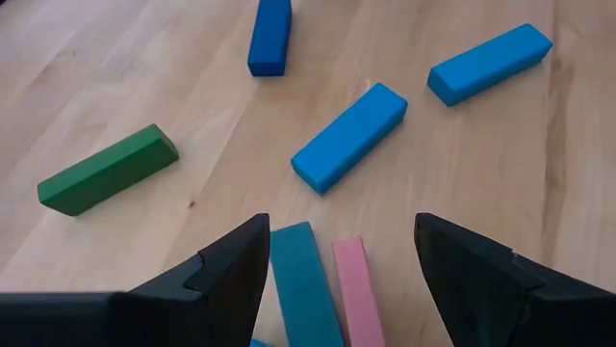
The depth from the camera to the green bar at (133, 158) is eighteen centimetres.
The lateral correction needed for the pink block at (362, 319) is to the right.
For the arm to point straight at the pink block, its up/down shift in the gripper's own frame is five centimetres down.
